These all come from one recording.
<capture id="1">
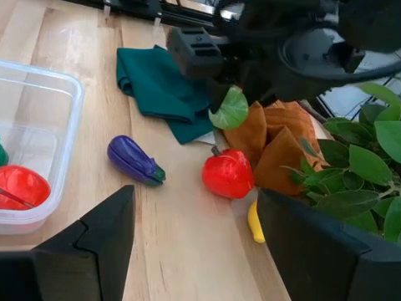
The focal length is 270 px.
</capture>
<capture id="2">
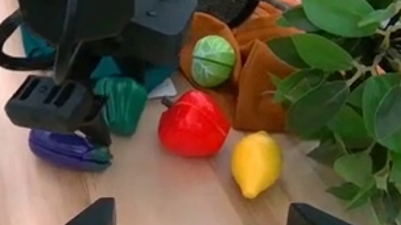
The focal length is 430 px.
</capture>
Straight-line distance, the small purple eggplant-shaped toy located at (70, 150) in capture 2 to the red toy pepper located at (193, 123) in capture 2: 107 mm.
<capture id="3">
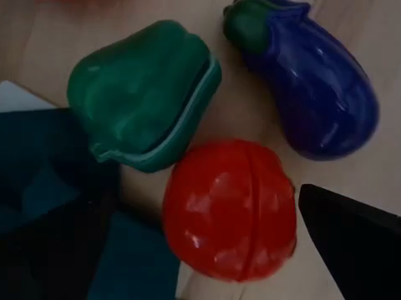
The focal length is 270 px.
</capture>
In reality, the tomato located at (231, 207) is 45 mm wide.
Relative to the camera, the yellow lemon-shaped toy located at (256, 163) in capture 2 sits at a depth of 352 mm.
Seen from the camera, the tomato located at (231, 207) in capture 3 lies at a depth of 86 mm.
